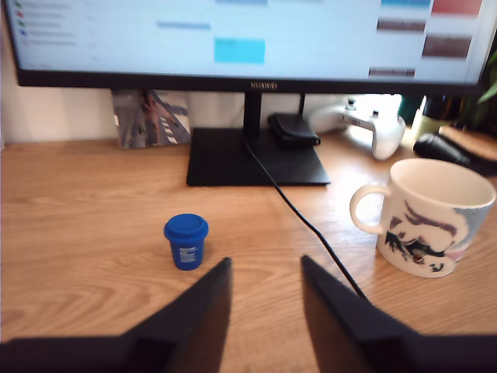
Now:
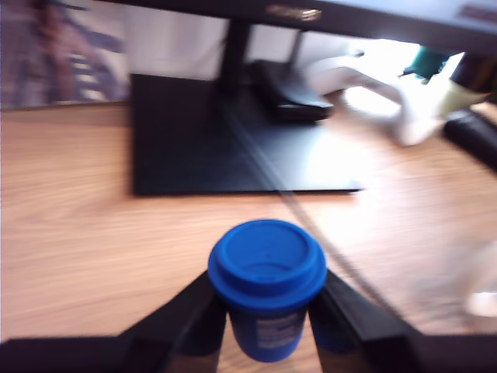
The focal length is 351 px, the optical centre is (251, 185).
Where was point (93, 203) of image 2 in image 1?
[168, 188]
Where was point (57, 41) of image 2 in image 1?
[153, 112]
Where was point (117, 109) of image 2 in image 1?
[184, 147]
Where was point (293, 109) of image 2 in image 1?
[291, 139]
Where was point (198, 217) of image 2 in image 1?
[222, 195]
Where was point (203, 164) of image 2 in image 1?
[229, 170]
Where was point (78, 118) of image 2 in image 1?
[162, 153]
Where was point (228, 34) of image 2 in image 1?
[247, 99]
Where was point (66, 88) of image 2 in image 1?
[156, 136]
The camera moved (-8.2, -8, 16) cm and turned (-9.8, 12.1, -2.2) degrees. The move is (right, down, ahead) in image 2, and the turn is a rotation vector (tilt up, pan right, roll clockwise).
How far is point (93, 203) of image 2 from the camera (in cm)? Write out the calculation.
In image 1: (168, 188)
Lens distortion: small
Corrected for the turn = (168, 188) rotated by (9.8, -12.1, 2.2) degrees = (83, 120)
Shift in y = 120 − 203 = -83 px
Pixels from centre = 120 − 185 = -65 px
Depth = (focal length × move down − pixels from centre × move ahead) ÷ shift = (351 × (-8) − (-65) × 16) ÷ (-83) = (-2808 − (-1040)) ÷ (-83) = -1768 ÷ (-83) = 21.3 cm
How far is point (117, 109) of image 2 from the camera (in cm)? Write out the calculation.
In image 1: (184, 147)
Lens distortion: small
Corrected for the turn = (184, 147) rotated by (9.8, -12.1, 2.2) degrees = (101, 75)
Shift in y = 75 − 109 = -34 px
Pixels from centre = 75 − 185 = -110 px
Depth = (focal length × move down − pixels from centre × move ahead) ÷ shift = (351 × (-8) − (-110) × 16) ÷ (-34) = (-2808 − (-1760)) ÷ (-34) = -1048 ÷ (-34) = 30.8 cm
